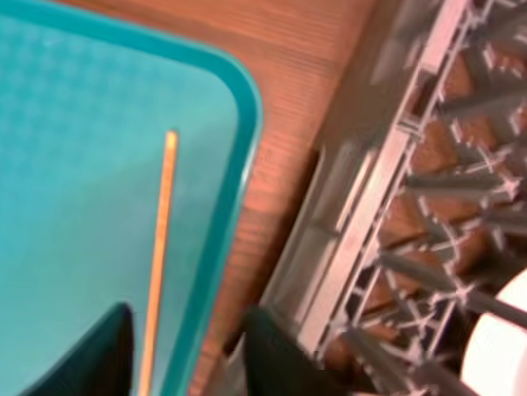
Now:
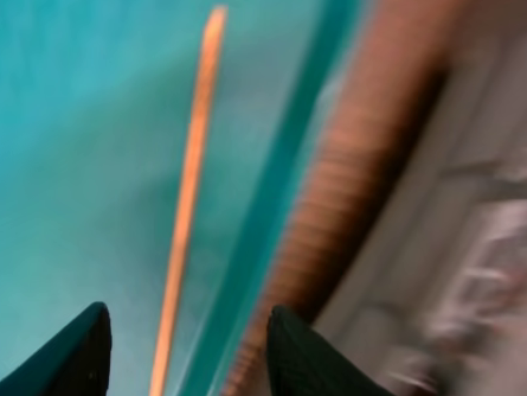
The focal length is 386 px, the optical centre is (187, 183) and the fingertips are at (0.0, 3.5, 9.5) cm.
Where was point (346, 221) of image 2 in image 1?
[261, 260]
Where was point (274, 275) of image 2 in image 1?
[218, 300]
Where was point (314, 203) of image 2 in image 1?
[241, 250]
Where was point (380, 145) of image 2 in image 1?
[280, 210]
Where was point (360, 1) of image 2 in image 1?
[259, 119]
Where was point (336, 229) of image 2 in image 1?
[256, 266]
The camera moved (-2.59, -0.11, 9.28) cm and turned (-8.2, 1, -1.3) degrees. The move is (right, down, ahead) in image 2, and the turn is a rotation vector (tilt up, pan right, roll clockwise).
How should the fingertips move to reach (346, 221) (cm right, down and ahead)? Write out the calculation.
Same point in image 1: (261, 260)
Lens distortion: small
With the camera's turn undone = (261, 260) rotated by (8.2, -1, 1.3) degrees = (252, 205)
Disparity in x = 252 - 346 = -94 px
Pixels from centre = 252 - 187 = 65 px
Depth = (focal length * move right - pixels from centre * move ahead) / disparity = (386 * (-2.59) - 65 * 9.28) / (-94) = (-999.74 - 603.2) / (-94) = -1602.94 / (-94) = 17.1 cm
Right of the camera = (x - centre x) * depth / focal length = (346 - 187) * 17.1 / 386 = 7.0 cm
Down from the camera = (y - centre y) * depth / focal length = (221 - 183) * 17.1 / 386 = 1.7 cm
From the fingertips = (right, down, depth) - fingertips = (7.0, 1.7, 17.1) - (0.0, 3.5, 9.5) = (7.0, -1.8, 7.6) cm
Between the fingers? no
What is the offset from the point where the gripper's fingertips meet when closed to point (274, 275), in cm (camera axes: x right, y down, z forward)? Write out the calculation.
Same point in image 1: (218, 300)
Lens distortion: small
With the camera's turn undone = (218, 300) rotated by (8.2, -1, 1.3) degrees = (208, 242)
Disparity in x = 208 - 274 = -66 px
Pixels from centre = 208 - 187 = 21 px
Depth = (focal length * move right - pixels from centre * move ahead) / disparity = (386 * (-2.59) - 21 * 9.28) / (-66) = (-999.74 - 194.88) / (-66) = -1194.62 / (-66) = 18.1 cm
Right of the camera = (x - centre x) * depth / focal length = (274 - 187) * 18.1 / 386 = 4.1 cm
Down from the camera = (y - centre y) * depth / focal length = (275 - 183) * 18.1 / 386 = 4.3 cm
From the fingertips = (right, down, depth) - fingertips = (4.1, 4.3, 18.1) - (0.0, 3.5, 9.5) = (4.1, 0.8, 8.6) cm
Between the fingers? no
